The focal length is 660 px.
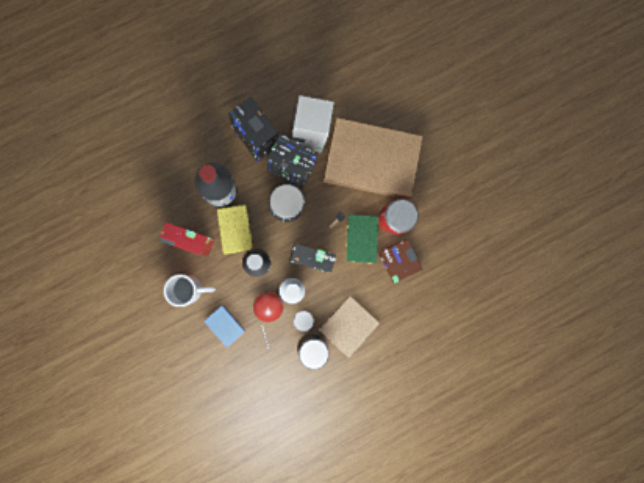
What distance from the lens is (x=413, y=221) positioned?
144.7cm

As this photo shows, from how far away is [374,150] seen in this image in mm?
1504

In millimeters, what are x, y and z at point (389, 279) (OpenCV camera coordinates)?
(160, 88, 1549)

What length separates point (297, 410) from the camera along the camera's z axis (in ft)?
4.995

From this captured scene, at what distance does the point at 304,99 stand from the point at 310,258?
1.071 feet

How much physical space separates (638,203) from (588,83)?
0.316 meters

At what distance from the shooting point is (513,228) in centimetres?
157.4

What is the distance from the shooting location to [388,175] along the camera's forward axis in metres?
1.504

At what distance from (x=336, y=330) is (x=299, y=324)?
0.088 m

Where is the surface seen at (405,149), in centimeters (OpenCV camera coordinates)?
(19.2, -21.1, 150.9)

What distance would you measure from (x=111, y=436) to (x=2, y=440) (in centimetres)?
24.0

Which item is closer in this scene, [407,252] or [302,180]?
[302,180]

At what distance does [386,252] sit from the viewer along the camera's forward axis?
4.994 ft

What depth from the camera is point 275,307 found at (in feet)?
4.818

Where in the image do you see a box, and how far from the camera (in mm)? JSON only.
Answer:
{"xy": [349, 325], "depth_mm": 1518}

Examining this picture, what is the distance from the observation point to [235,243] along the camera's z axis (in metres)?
1.490
